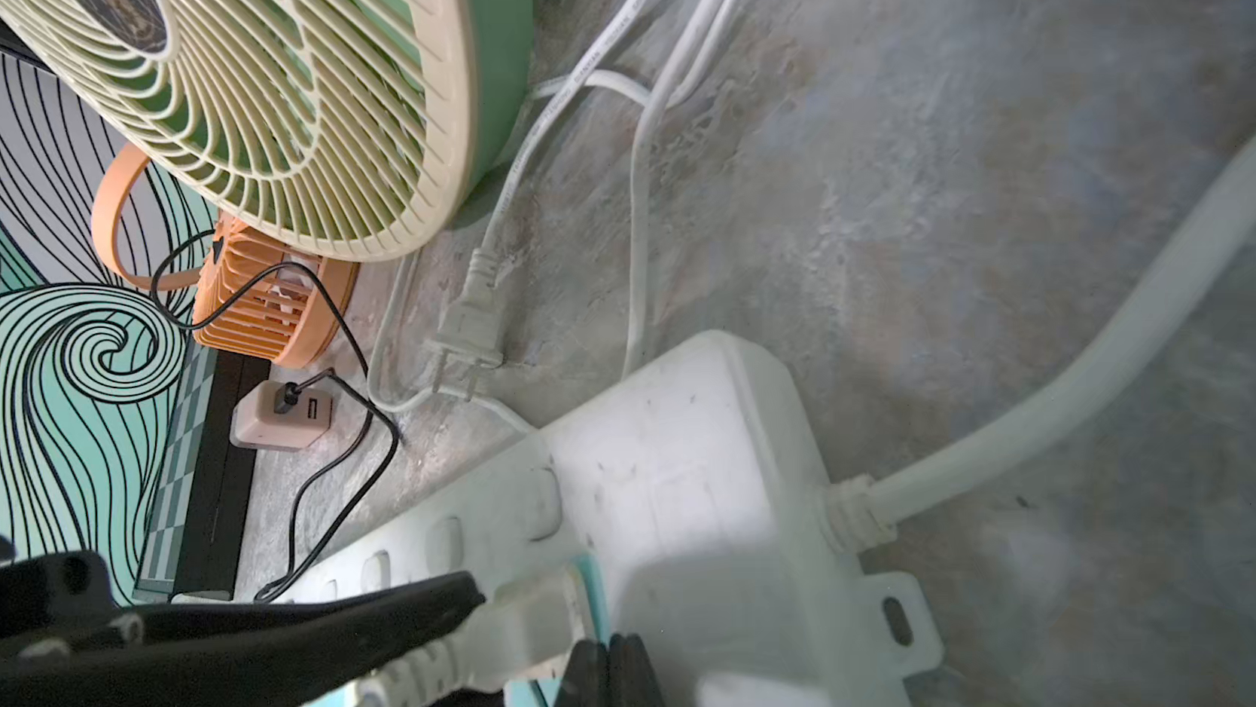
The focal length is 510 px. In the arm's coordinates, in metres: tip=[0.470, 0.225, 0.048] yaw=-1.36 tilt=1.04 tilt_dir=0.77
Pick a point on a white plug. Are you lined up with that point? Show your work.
White plug: pixel (520, 628)
Spot straight below the gripper: (602, 662)
Offset right in the picture ≈ -0.022 m
Offset up in the picture ≈ 0.004 m
Picture right, in the arm's axes = (cos(yaw), sin(yaw)) = (cos(-1.36), sin(-1.36)) = (0.209, -0.978)
Picture up, in the arm's axes = (-sin(yaw), cos(yaw)) = (0.978, 0.209)
Move = offset right × picture right + offset up × picture up = -0.022 × (0.209, -0.978) + 0.004 × (0.978, 0.209) = (-0.001, 0.022) m
New position = tip + move = (0.470, 0.225) + (-0.001, 0.022) = (0.469, 0.247) m
Distance to move = √((-0.001)² + 0.022²) = 0.022 m
Lined up (within 0.02 m)? 0.022 ≥ 0.02, so no
